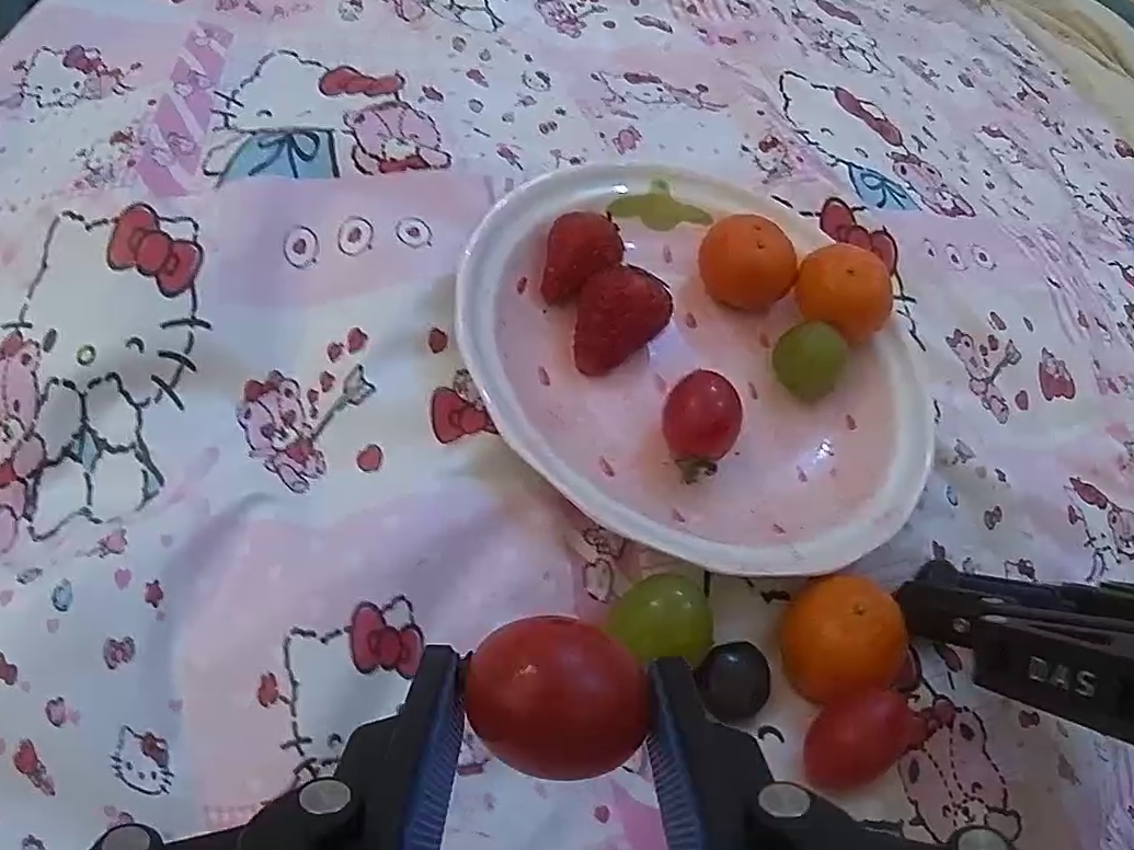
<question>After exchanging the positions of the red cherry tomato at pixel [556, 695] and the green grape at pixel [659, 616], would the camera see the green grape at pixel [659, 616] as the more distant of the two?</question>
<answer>no</answer>
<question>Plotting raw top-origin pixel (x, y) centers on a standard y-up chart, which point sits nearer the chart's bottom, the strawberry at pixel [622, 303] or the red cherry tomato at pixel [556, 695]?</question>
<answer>the strawberry</answer>
